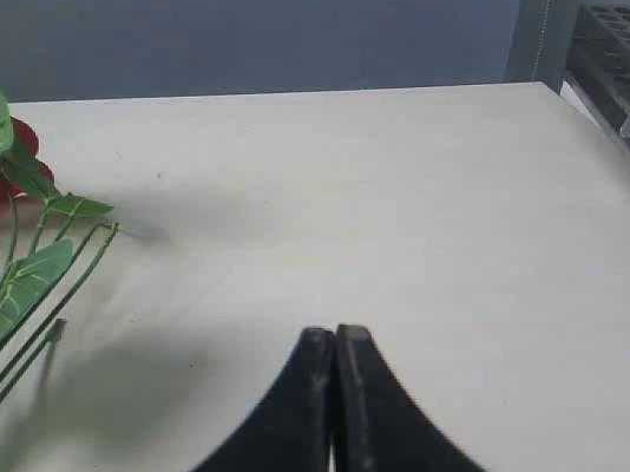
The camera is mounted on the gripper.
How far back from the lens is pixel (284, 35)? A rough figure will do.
88 centimetres
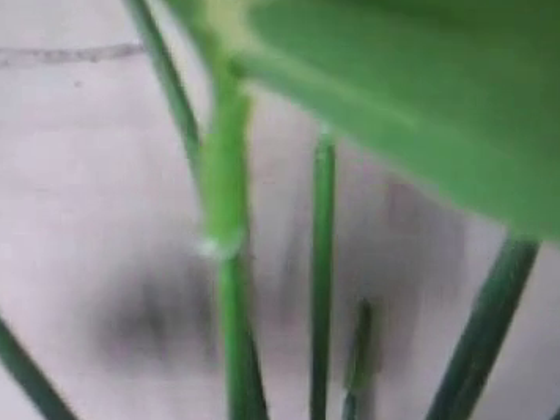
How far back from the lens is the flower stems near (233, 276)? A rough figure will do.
15 centimetres
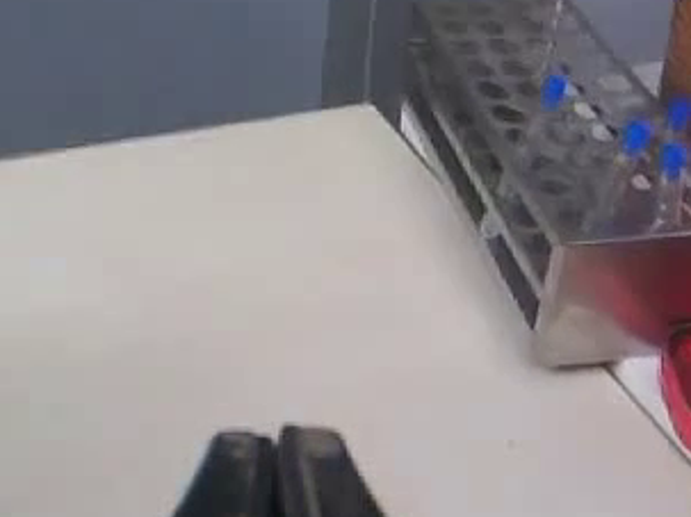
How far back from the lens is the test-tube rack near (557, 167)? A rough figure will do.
61 centimetres
